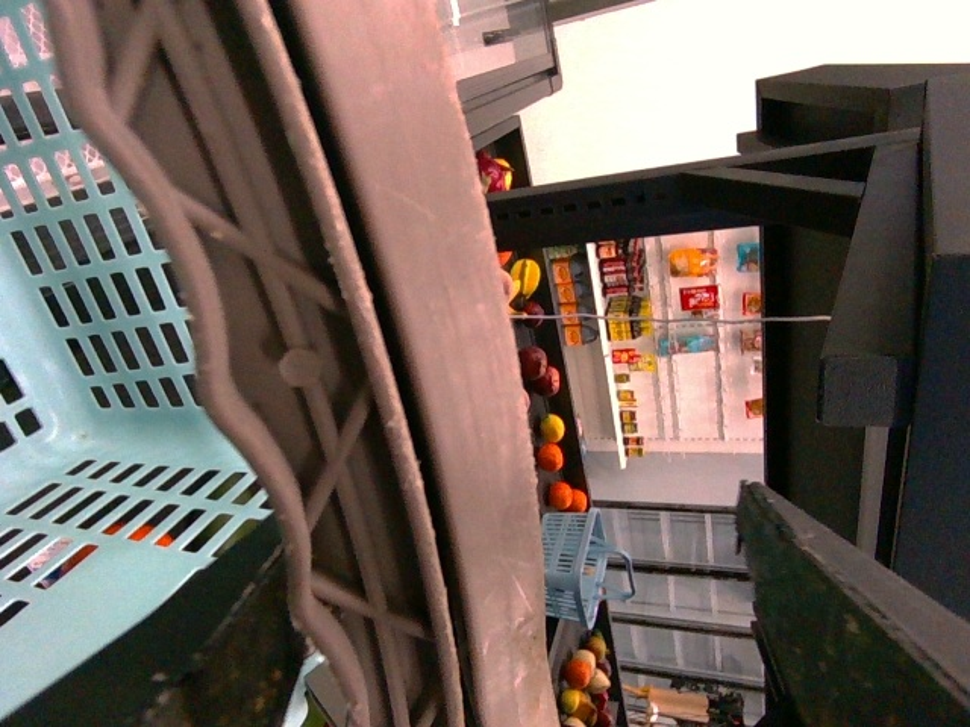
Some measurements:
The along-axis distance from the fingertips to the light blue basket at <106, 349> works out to 191 mm.
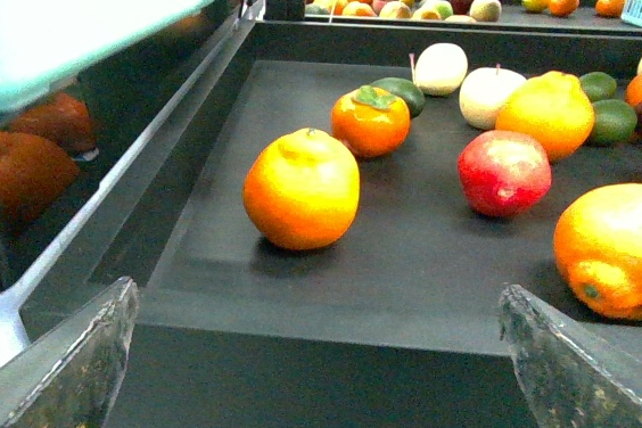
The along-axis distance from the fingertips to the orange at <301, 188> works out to 204 mm.
